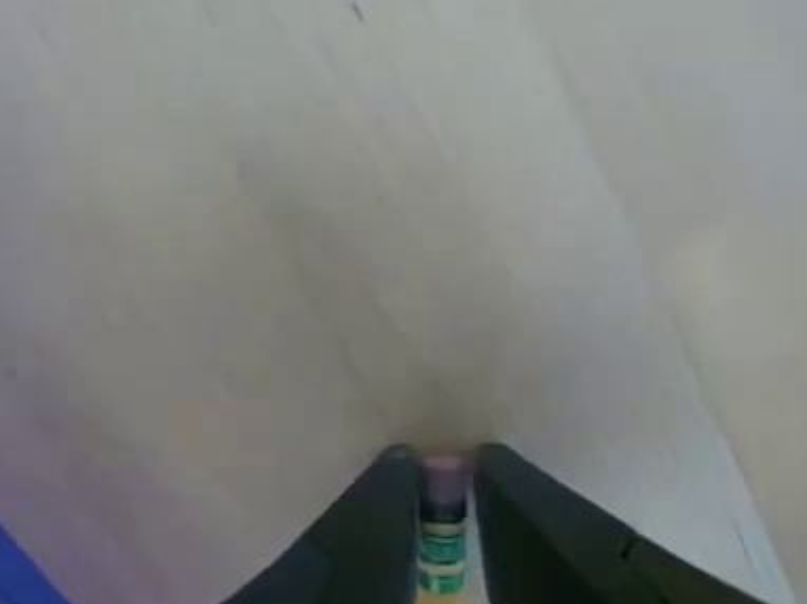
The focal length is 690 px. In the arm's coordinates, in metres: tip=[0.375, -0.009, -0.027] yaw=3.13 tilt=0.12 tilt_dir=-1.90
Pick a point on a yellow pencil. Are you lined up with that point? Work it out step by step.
Yellow pencil: at (440, 564)
Going straight down, the gripper lands at: (436, 490)
Error right in the picture ≈ -0.002 m
Error up in the picture ≈ -0.003 m
Picture right, in the arm's axes = (cos(yaw), sin(yaw)) = (cos(3.13), sin(3.13)) = (-1.000, 0.012)
Picture up, in the arm's axes = (-sin(yaw), cos(yaw)) = (-0.012, -1.000)
Move = error right × picture right + error up × picture up = -0.002 × (-1.000, 0.012) + (-0.003) × (-0.012, -1.000) = (0.002, 0.003) m
New position = tip + move = (0.375, -0.009) + (0.002, 0.003) = (0.377, -0.006) m
Length of the move = √(0.002² + 0.003²) = 0.004 m
Lined up (within 0.02 m)? 0.004 < 0.02, so yes
